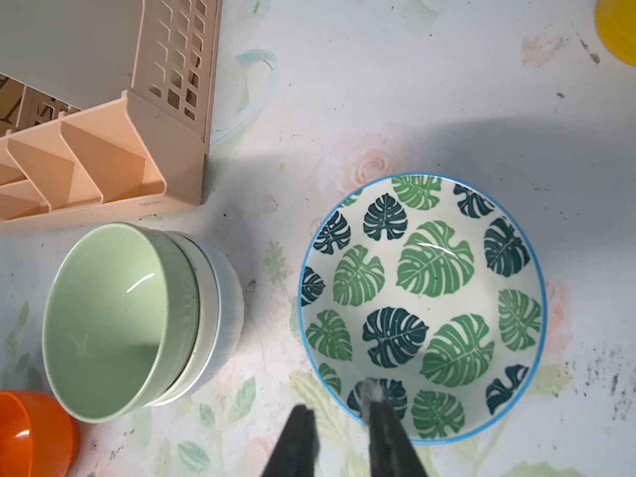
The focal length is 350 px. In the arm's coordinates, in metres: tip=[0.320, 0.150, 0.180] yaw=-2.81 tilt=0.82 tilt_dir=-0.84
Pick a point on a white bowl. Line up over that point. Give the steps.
White bowl: at (225, 306)
Spot straight below the gripper: (415, 369)
Error right in the picture ≈ -0.130 m
Error up in the picture ≈ 0.033 m
Picture right, in the arm's axes = (cos(yaw), sin(yaw)) = (cos(-2.81), sin(-2.81)) = (-0.946, -0.326)
Picture up, in the arm's axes = (-sin(yaw), cos(yaw)) = (0.326, -0.946)
Move = error right × picture right + error up × picture up = -0.130 × (-0.946, -0.326) + 0.033 × (0.326, -0.946) = (0.134, 0.011) m
Goal = tip + move = (0.320, 0.150) + (0.134, 0.011) = (0.454, 0.161) m
Length of the move = √(0.134² + 0.011²) = 0.134 m
Lined up before moving (within 0.02 m)? 0.134 ≥ 0.02, so no
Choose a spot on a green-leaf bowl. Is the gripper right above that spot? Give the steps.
Green-leaf bowl: at (422, 294)
Spot straight below the gripper: (415, 369)
Error right in the picture ≈ 0.005 m
Error up in the picture ≈ 0.040 m
Picture right, in the arm's axes = (cos(yaw), sin(yaw)) = (cos(-2.81), sin(-2.81)) = (-0.946, -0.326)
Picture up, in the arm's axes = (-sin(yaw), cos(yaw)) = (0.326, -0.946)
Move = error right × picture right + error up × picture up = 0.005 × (-0.946, -0.326) + 0.040 × (0.326, -0.946) = (0.008, -0.039) m
Goal = tip + move = (0.320, 0.150) + (0.008, -0.039) = (0.328, 0.111) m
Length of the move = √(0.008² + (-0.039)²) = 0.040 m
Lined up (within 0.02 m)? 0.040 ≥ 0.02, so no
